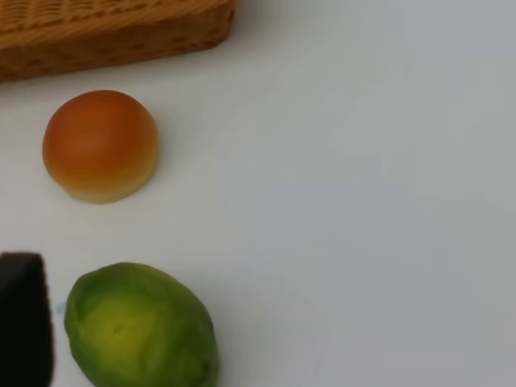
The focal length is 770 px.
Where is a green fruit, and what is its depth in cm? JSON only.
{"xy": [141, 330], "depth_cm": 34.7}
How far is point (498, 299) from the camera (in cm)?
39.3
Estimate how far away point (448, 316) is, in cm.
39.0
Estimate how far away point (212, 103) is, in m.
0.513
